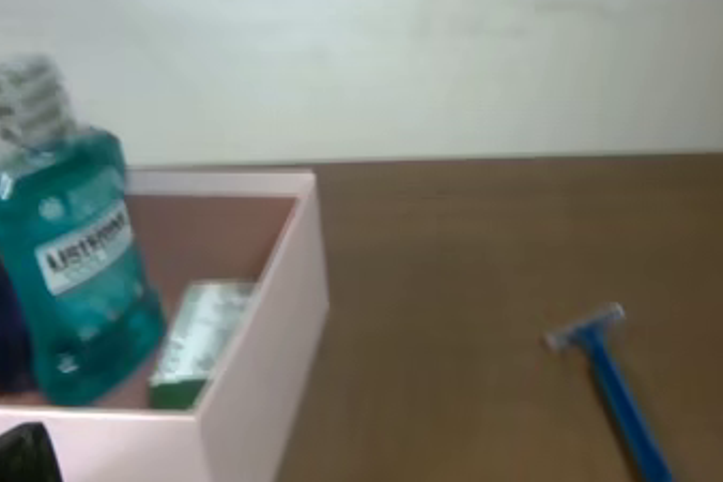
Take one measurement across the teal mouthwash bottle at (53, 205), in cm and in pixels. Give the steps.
Physical size ~ 17.4 cm
Endpoints: (16, 61), (102, 393)
Apparent size = sqrt((102 - 16)**2 + (393 - 61)**2) = 343 px
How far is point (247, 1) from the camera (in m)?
0.58
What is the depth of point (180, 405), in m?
0.34
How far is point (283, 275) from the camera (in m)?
0.33
